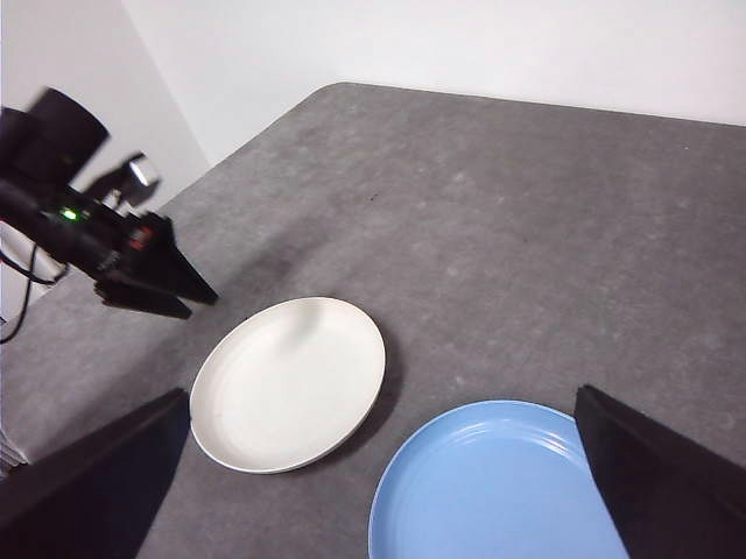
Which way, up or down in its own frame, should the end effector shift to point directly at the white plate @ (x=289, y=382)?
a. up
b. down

b. down

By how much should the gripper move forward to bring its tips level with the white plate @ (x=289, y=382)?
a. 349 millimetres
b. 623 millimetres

a. 349 millimetres

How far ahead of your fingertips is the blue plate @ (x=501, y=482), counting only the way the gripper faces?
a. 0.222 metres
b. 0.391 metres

a. 0.222 metres

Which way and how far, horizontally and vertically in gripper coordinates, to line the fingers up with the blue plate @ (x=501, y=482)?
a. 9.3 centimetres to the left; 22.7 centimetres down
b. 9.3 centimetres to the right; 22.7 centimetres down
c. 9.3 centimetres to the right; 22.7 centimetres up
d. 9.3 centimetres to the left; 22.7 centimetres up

b. 9.3 centimetres to the right; 22.7 centimetres down

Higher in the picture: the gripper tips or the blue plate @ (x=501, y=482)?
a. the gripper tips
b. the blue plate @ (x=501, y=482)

a. the gripper tips

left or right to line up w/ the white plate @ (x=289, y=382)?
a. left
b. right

a. left

